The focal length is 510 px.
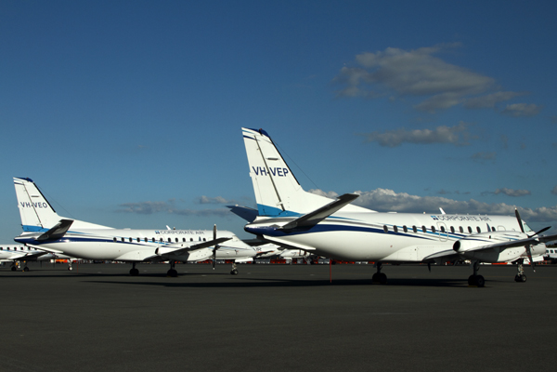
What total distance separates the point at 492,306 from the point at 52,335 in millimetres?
10448

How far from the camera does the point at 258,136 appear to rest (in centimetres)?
2038

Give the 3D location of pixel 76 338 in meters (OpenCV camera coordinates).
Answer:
(-3.37, 2.53, 8.48)

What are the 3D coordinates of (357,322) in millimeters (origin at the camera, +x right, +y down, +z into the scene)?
(1601, 2743, 10242)

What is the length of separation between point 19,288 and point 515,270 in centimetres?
3926

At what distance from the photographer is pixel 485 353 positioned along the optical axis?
22.8 feet

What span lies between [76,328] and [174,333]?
6.81ft

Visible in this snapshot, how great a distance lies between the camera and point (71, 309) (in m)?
13.1

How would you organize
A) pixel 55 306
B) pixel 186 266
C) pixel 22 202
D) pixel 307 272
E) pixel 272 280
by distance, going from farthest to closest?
pixel 186 266 → pixel 307 272 → pixel 22 202 → pixel 272 280 → pixel 55 306

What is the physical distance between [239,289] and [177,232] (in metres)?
17.5

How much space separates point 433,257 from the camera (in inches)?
864

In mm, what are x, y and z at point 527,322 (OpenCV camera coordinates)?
(4954, 2703, 10094)

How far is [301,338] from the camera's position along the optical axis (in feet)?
27.3

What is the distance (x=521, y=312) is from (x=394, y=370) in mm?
7089

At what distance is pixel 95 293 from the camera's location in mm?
18797

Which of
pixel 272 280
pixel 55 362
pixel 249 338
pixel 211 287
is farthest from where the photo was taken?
pixel 272 280

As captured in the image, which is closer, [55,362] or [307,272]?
[55,362]

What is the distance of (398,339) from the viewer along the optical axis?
8102 millimetres

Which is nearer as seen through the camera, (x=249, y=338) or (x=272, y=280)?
(x=249, y=338)

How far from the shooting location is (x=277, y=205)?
2022 centimetres

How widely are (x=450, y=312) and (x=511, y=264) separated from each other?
60.5 m

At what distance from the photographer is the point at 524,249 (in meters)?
22.3

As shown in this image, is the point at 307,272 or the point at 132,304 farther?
the point at 307,272
